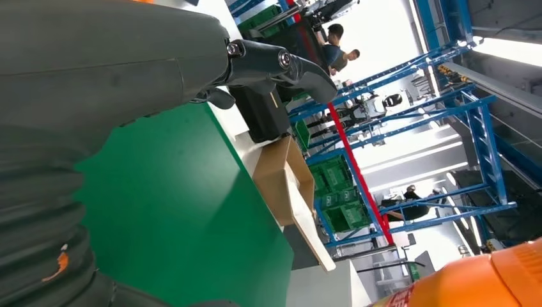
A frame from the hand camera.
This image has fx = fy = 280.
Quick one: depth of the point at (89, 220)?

37.4 centimetres.

